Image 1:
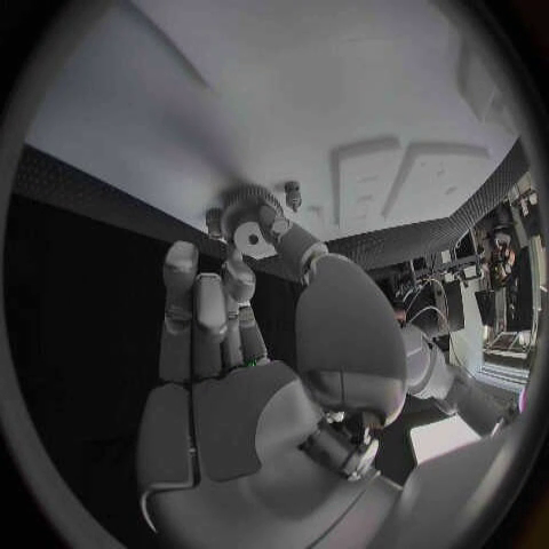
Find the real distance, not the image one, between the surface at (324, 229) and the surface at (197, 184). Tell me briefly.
About 17.0 centimeters apart.
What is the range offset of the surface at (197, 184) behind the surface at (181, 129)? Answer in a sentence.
The surface at (197, 184) is farther by 4.5 centimeters.
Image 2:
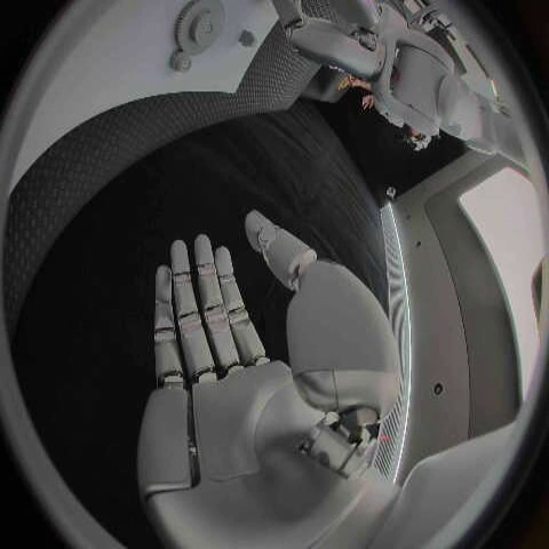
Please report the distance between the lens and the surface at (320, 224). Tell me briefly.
94.6 centimeters.
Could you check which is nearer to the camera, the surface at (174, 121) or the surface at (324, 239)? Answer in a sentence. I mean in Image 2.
The surface at (174, 121) is nearer the lens.
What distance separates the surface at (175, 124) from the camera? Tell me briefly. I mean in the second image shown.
Maybe 16.8 centimeters.
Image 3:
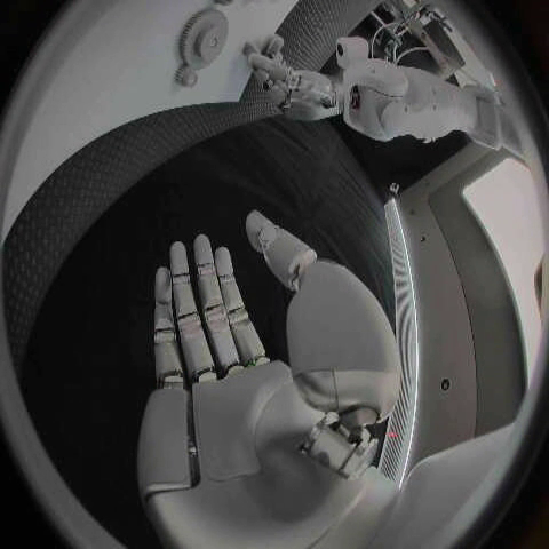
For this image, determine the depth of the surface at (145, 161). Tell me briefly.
About 15.0 centimeters.
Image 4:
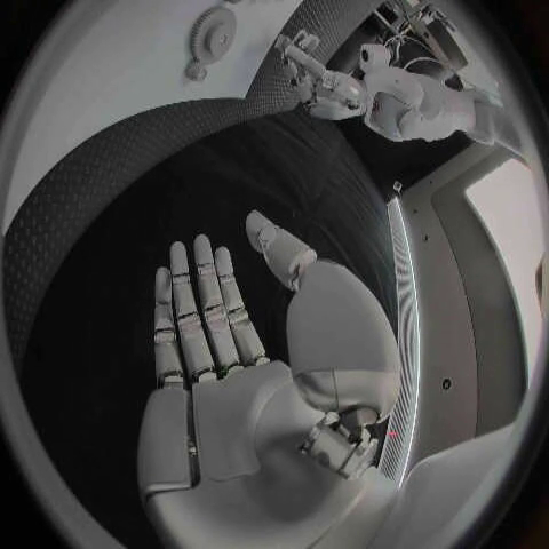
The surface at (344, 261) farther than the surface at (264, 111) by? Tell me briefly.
55.7 centimeters behind.
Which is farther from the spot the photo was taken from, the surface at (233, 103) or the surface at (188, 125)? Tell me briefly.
The surface at (233, 103).
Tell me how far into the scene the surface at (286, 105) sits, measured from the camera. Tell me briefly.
Depth: 44.4 centimeters.
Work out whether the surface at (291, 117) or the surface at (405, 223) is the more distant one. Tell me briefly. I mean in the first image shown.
The surface at (405, 223).
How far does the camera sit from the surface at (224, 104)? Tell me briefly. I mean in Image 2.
Roughly 23.0 centimeters from the viewpoint.
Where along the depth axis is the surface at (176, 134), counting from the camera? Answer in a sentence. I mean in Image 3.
The camera is 17.0 centimeters from the surface at (176, 134).
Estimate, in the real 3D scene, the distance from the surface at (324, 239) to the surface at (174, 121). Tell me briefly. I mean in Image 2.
Close to 90.6 centimeters.
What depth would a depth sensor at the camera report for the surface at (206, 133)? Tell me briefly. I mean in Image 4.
Estimated at 23.2 centimeters.
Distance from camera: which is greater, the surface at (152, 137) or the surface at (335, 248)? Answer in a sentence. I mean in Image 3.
The farther one is the surface at (335, 248).
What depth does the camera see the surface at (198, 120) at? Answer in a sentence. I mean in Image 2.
I'd say 20.7 centimeters.
